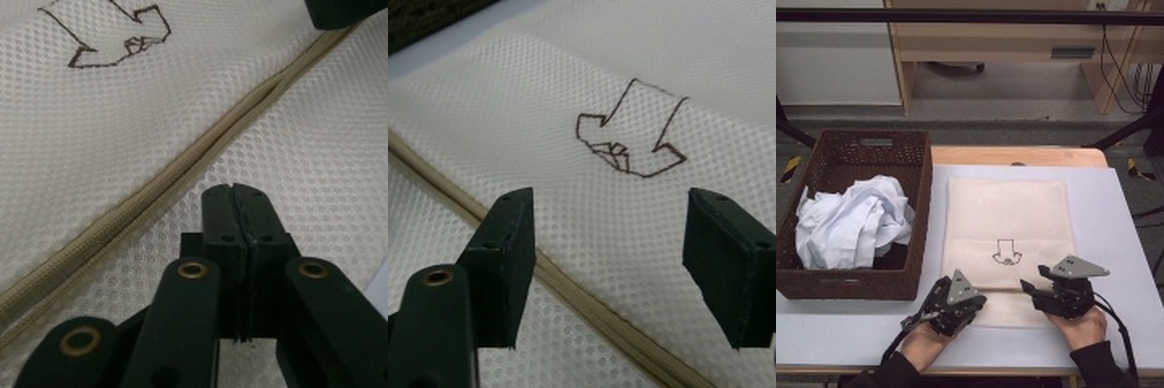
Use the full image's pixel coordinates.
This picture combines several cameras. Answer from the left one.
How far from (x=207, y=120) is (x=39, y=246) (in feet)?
0.242

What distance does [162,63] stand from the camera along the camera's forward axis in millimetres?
161

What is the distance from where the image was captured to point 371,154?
0.412 ft

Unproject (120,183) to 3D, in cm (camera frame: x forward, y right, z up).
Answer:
(10.3, -2.2, 0.3)

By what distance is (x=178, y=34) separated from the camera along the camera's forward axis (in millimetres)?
173

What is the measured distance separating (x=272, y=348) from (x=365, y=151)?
81mm

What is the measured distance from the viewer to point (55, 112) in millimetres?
145

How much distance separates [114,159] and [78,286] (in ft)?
0.174

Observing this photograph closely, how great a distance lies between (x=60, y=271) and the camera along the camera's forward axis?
0.087 m

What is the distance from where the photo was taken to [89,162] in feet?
0.425

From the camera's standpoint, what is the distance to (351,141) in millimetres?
130

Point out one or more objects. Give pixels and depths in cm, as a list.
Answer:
- zipper (118, 219): 9.9 cm

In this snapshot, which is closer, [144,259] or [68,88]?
[144,259]

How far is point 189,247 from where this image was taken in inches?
3.28

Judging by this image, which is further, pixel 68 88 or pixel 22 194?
pixel 68 88

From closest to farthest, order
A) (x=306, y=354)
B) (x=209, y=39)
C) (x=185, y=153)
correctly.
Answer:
1. (x=306, y=354)
2. (x=185, y=153)
3. (x=209, y=39)

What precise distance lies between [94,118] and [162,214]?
6.4cm

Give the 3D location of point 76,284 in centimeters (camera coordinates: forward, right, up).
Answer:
(9.0, -3.0, -2.3)
